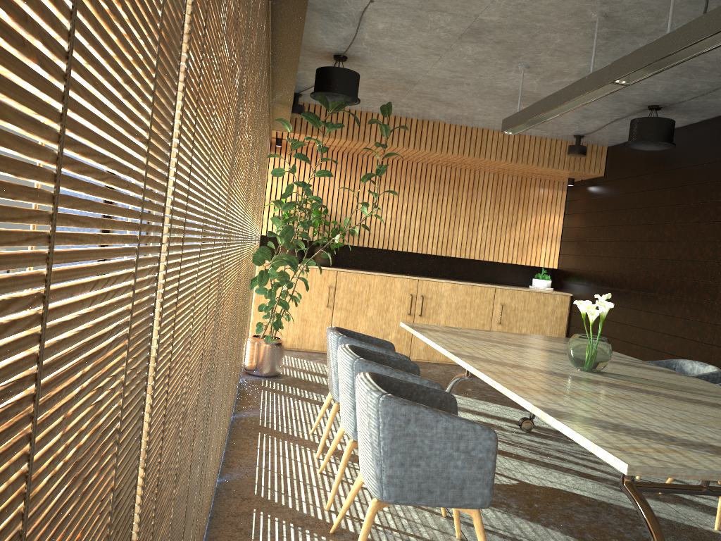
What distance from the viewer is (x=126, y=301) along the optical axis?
81cm

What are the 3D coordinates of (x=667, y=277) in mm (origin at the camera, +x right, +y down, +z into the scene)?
(3678, 80, 7472)

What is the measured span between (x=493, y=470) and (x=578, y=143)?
22.2 feet

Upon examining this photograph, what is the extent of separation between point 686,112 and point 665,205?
1.22 m

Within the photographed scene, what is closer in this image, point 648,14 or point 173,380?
point 173,380

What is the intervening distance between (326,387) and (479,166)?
452 cm

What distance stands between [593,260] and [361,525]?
678cm

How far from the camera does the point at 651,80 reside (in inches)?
235

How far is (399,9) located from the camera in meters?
4.92

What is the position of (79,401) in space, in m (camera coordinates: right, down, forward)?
(-0.29, 0.14, 0.65)

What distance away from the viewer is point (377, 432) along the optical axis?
9.49ft

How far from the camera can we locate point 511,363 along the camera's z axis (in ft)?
13.8

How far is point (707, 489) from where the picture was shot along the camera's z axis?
3.05 m

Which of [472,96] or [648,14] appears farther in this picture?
[472,96]

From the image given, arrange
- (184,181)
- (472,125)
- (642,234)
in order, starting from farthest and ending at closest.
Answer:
1. (472,125)
2. (642,234)
3. (184,181)

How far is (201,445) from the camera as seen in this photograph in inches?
93.3

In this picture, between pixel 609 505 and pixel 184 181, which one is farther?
pixel 609 505

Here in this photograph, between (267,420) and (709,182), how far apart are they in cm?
542

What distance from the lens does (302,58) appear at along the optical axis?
6523 millimetres

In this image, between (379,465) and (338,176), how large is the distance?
7277 millimetres

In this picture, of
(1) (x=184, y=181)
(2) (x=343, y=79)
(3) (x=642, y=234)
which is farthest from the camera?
(3) (x=642, y=234)

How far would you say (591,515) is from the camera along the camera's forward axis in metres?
4.13

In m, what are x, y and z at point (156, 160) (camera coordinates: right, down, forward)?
(-0.30, -0.16, 0.91)
